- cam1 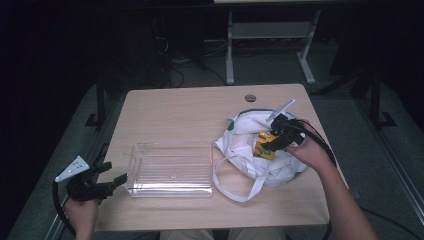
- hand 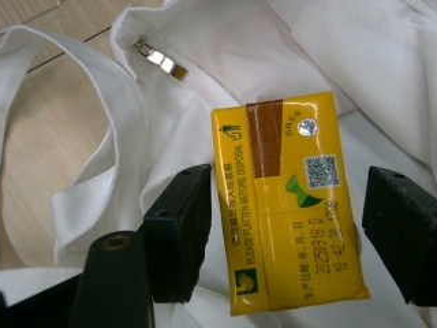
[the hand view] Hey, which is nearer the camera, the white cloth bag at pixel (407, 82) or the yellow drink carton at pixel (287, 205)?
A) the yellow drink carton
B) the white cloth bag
A)
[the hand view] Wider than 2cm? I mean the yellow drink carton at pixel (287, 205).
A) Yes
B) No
A)
